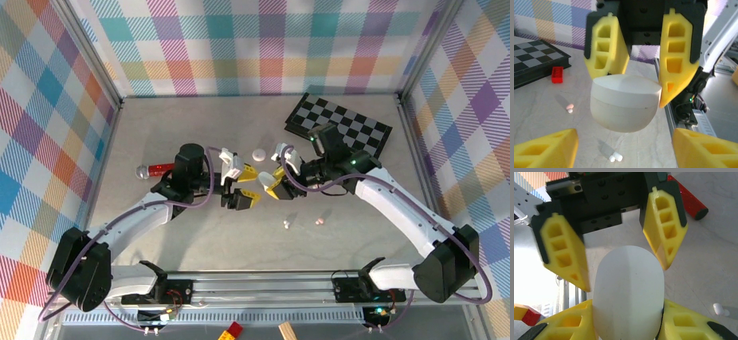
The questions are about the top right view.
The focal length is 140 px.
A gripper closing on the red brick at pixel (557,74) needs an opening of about 1.4 inches.
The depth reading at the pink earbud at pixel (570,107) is 14.3 inches.
